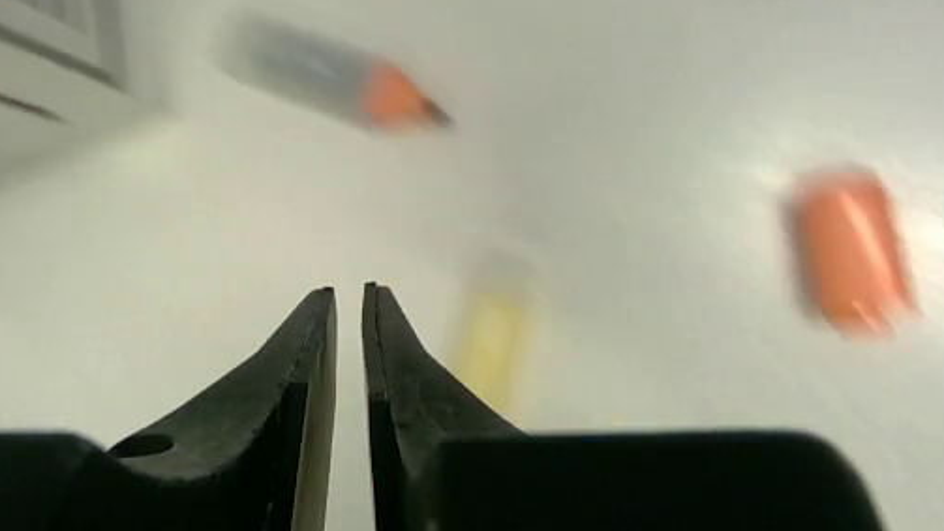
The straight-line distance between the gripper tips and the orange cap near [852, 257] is 15.1 centimetres.
